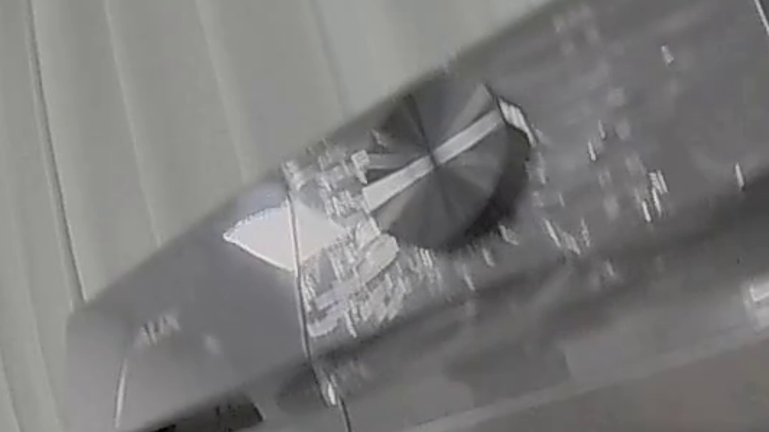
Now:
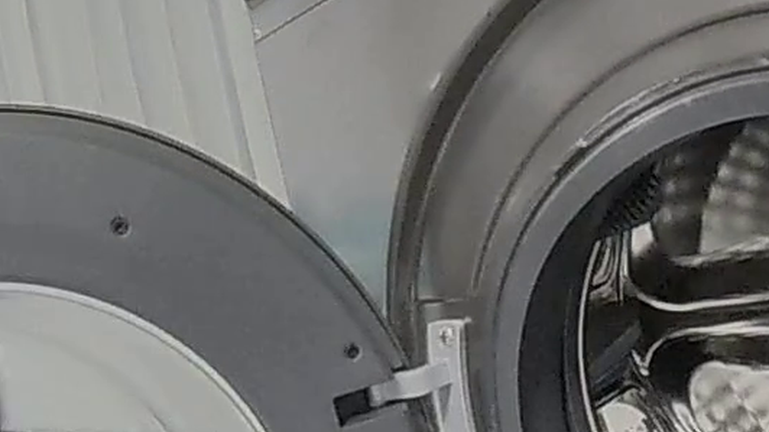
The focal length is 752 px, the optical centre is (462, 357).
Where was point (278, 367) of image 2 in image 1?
out of view
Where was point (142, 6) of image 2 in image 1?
[19, 338]
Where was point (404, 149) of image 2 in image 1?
out of view
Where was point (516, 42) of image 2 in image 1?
out of view
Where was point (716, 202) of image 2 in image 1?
out of view
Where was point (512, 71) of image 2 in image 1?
out of view
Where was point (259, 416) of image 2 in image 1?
out of view
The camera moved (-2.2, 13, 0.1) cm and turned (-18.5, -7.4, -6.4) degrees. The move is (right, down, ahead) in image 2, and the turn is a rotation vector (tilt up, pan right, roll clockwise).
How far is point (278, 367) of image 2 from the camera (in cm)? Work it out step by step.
Same point in image 1: out of view, so can't triangulate
Estimated depth ≈ 36.3 cm
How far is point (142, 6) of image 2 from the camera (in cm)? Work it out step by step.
Same point in image 1: (19, 338)
Lens distortion: too large to triangulate
Estimated depth ≈ 128.7 cm
